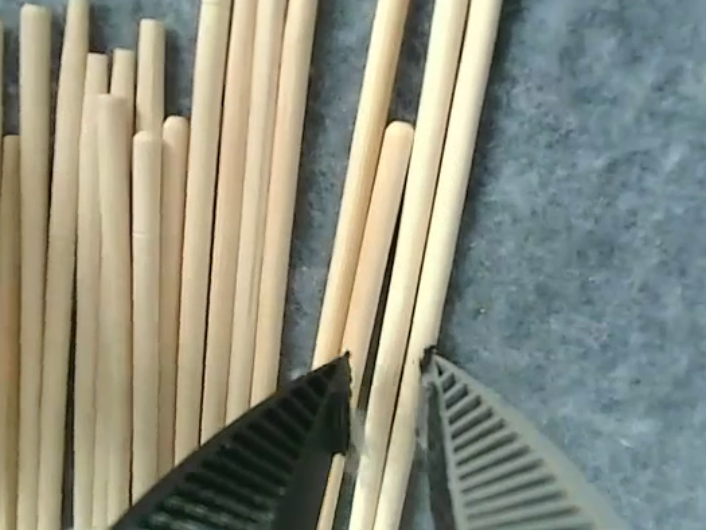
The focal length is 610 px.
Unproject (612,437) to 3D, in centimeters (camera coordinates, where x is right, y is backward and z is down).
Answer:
(5.3, -12.3, 3.5)

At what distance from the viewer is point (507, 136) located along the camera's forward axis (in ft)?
0.37

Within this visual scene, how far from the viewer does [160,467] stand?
14.6 cm

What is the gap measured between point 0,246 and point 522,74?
119mm

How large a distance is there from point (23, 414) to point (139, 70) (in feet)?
0.29

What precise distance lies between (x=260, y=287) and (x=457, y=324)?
0.04m

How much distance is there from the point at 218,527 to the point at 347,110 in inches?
3.04

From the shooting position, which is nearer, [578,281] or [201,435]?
[578,281]

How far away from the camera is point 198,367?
137mm

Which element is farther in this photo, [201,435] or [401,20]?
[201,435]

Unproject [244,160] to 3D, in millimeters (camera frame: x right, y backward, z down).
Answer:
(-22, -124, -21)

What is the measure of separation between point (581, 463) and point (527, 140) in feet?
0.22

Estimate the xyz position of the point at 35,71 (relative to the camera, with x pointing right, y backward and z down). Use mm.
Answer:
(-65, -128, -40)

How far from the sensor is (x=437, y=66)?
109 mm

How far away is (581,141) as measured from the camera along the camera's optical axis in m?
0.11

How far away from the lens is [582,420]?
0.12 m

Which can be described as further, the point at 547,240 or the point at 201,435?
the point at 201,435

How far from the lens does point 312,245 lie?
5.04 inches

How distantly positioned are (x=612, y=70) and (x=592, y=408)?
0.214 ft

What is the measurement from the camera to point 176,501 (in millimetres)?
88

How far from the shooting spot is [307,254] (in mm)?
129
